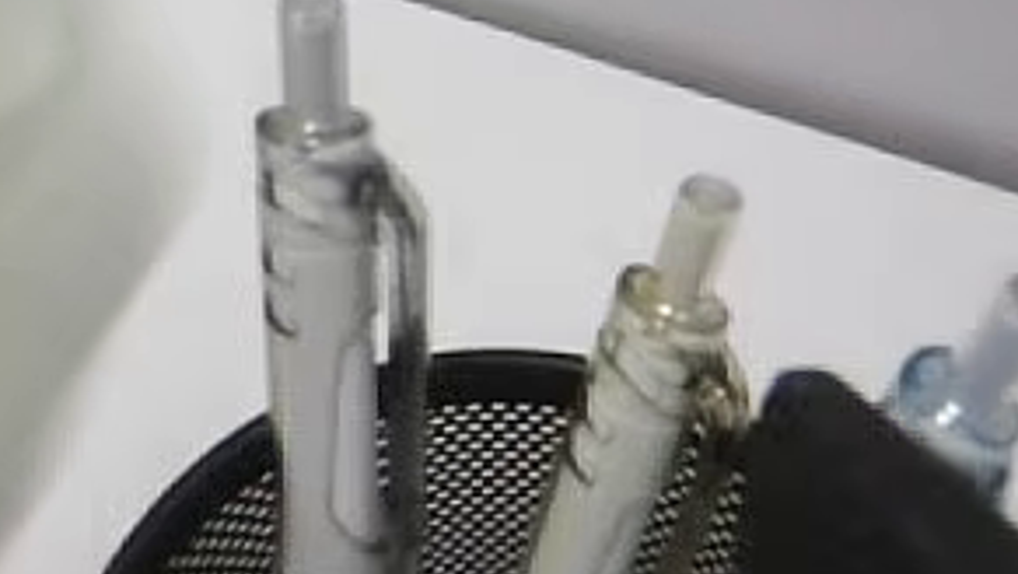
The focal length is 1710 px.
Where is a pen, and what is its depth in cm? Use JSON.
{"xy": [341, 208], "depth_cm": 14.0}
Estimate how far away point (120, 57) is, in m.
0.320
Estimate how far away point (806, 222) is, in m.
0.290
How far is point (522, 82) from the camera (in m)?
0.312
